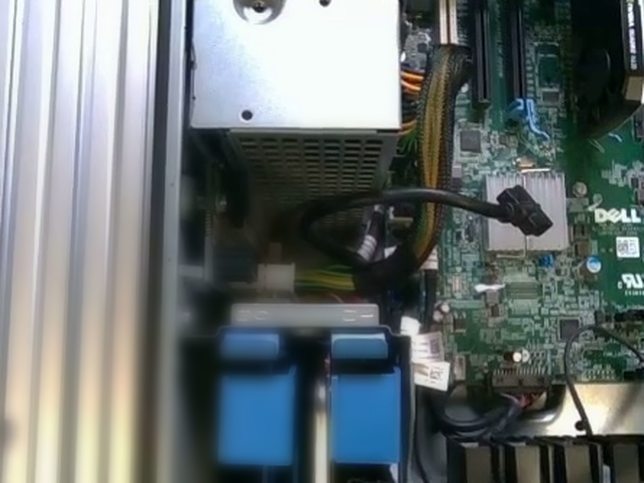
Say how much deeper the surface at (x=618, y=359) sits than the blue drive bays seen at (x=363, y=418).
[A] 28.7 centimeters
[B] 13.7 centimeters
B
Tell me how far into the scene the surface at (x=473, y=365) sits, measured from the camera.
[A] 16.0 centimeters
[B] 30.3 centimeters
B
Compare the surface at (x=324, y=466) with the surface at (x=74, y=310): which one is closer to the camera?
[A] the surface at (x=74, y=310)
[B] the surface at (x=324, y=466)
B
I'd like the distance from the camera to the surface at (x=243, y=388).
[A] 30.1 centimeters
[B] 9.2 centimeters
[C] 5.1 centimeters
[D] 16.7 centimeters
D
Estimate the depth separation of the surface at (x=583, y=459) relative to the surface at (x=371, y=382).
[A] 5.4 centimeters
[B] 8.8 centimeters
A
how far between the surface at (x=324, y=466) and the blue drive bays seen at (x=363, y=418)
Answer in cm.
2.0 centimeters
